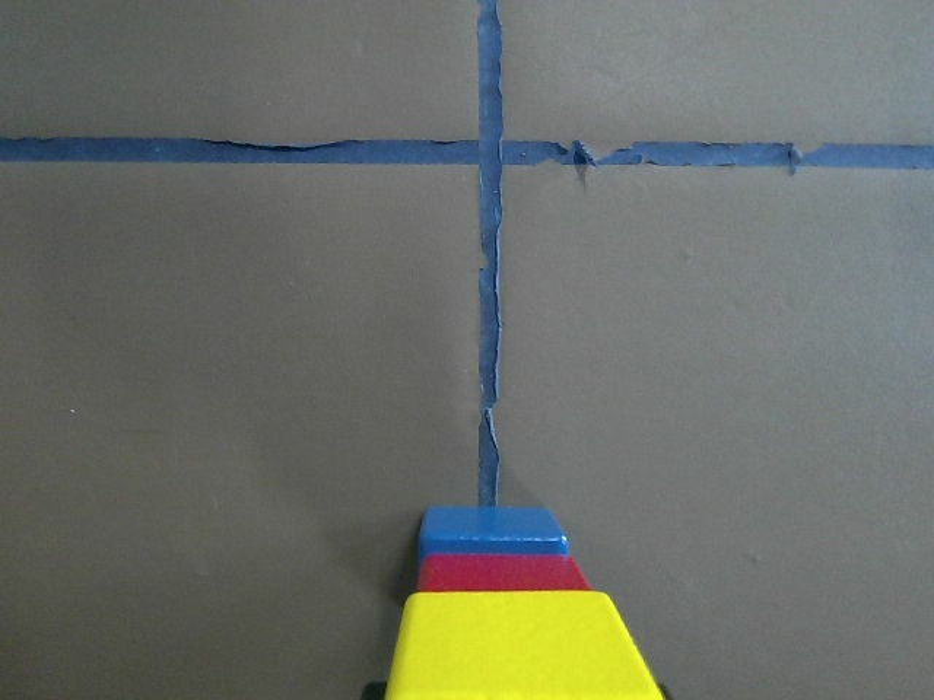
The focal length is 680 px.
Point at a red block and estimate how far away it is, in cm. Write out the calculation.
Pixel: (445, 572)
Opposite edges: (421, 573), (580, 573)
Apparent size = 580 − 421 = 159 px
True size ≈ 4.8 cm
Depth = focal length × true size / apparent size = 680 × 4.8 / 159 = 20.5 cm
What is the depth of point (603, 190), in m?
0.278
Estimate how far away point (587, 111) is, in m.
0.278
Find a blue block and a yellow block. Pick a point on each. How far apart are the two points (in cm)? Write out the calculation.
Blue block: pixel (453, 531), depth ≈ 22.9 cm
Yellow block: pixel (517, 645), depth ≈ 14.5 cm
Offset across the image ≈ 1.6 cm
Depth offset = 22.9 − 14.5 = 8.4 cm
Straight-line distance = √(offset across the image² + depth offset²) = √(1.6² + 8.4²) = 8.6 cm
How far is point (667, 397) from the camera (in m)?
0.276
